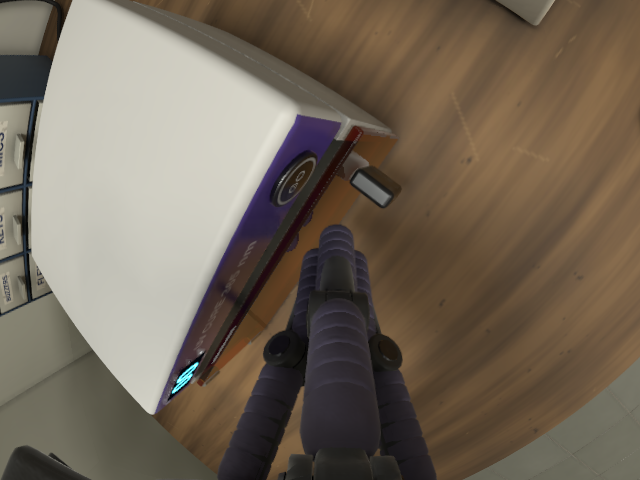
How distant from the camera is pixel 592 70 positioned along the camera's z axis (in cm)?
11.0

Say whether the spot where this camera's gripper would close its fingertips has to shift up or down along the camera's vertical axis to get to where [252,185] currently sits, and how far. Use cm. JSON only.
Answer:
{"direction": "up", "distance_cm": 2.4}

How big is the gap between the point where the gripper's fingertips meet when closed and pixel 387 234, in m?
0.06

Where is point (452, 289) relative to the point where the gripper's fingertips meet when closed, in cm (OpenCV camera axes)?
(6.8, 1.7, 4.2)

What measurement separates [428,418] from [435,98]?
207 mm

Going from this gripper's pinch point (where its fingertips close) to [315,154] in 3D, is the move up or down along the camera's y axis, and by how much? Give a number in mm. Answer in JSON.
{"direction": "up", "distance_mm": 34}

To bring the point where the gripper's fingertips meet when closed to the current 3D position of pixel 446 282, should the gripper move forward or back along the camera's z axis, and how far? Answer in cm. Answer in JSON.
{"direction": "forward", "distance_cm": 4.2}

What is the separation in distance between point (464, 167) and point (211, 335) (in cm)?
14.4

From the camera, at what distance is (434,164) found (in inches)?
6.24

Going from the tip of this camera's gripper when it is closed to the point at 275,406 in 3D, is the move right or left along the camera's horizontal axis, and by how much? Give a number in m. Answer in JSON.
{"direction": "left", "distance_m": 0.019}

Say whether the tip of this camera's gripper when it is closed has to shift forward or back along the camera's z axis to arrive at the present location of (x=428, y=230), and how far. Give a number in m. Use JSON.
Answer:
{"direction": "forward", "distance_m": 0.039}

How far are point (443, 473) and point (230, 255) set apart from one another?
26.1cm

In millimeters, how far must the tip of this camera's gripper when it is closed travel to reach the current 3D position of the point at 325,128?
63

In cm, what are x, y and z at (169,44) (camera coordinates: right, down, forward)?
(-4.0, -5.2, 7.0)

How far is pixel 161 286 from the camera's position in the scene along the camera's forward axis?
3.74 inches

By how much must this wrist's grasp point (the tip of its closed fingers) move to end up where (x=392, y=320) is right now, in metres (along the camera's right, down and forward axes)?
(0.038, 0.038, 0.061)

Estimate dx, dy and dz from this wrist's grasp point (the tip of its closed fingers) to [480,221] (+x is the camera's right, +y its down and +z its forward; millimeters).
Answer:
(78, -21, 26)

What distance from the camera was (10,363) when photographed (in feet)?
1.82

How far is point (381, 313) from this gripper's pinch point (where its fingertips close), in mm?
78

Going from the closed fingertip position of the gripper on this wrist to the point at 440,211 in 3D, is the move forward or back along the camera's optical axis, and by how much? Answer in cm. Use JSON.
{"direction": "forward", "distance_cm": 3.3}
